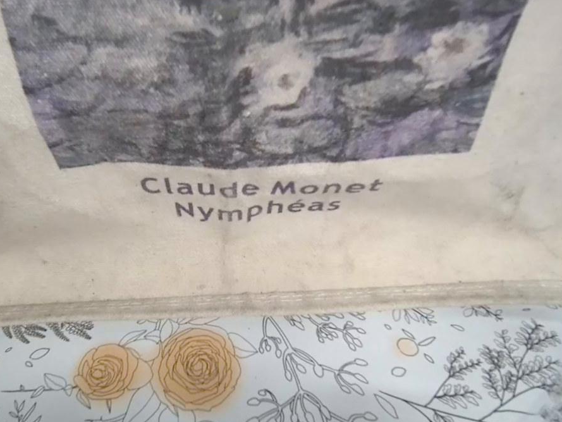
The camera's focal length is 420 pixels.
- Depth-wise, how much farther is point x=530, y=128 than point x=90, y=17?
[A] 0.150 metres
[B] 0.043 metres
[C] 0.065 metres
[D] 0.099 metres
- C
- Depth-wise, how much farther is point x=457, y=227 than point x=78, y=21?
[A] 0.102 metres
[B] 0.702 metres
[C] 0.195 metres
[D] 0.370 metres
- A
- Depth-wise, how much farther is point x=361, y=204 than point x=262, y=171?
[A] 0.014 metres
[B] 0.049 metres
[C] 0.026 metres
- C
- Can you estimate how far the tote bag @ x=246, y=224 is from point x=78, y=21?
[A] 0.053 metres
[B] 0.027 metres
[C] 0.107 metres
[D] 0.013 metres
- C
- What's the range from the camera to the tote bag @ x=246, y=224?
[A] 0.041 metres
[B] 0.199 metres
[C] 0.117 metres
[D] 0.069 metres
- B
